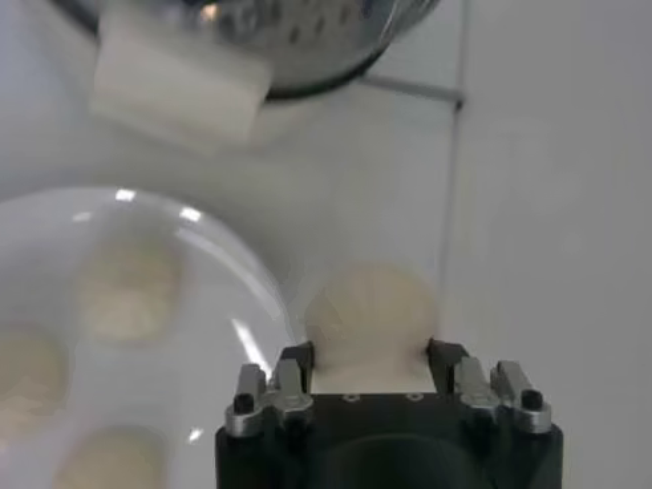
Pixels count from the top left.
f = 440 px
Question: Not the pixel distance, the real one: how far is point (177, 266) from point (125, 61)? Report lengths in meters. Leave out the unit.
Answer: 0.213

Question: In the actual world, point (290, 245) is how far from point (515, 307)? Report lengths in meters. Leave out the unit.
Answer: 0.332

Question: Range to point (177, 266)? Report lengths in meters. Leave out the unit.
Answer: 0.399

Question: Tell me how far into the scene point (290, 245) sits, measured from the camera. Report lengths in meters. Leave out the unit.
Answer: 0.456

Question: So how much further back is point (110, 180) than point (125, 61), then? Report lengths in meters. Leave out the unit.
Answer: 0.174

